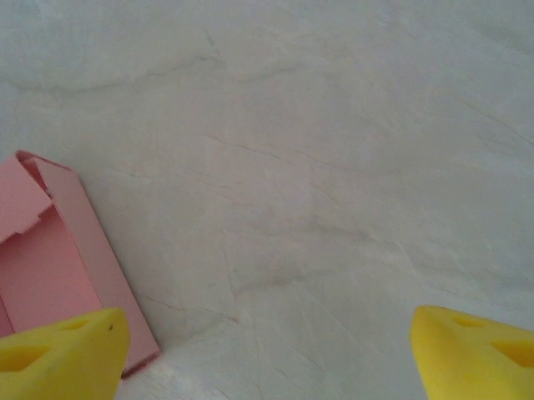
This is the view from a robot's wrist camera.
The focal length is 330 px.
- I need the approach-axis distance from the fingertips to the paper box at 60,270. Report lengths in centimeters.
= 12.6
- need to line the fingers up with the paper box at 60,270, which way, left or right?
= left
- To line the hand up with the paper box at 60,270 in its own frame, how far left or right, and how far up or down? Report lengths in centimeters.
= left by 15.3; down by 8.1
